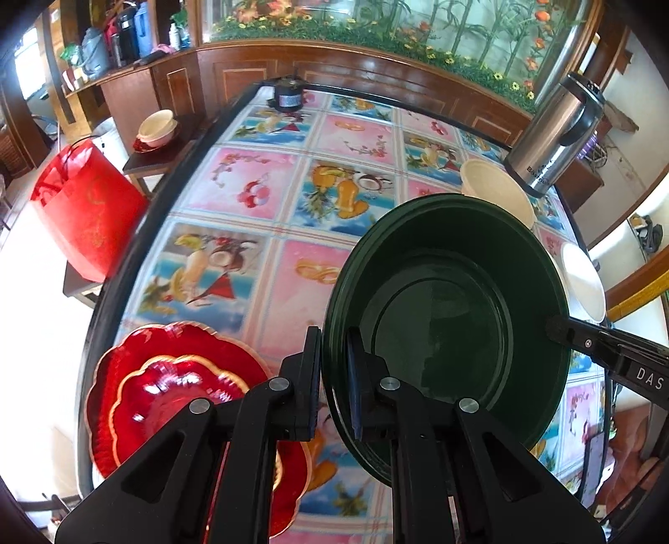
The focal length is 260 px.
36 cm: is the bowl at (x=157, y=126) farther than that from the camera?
Yes.
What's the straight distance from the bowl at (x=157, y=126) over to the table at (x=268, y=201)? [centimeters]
Approximately 77.4 cm.
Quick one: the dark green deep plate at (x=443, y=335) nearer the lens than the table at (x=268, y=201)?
Yes.
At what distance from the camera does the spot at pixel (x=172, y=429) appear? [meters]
Approximately 0.053 m.
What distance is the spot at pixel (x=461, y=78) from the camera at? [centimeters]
Approximately 82.1 cm.
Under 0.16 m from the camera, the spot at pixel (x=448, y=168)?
No.
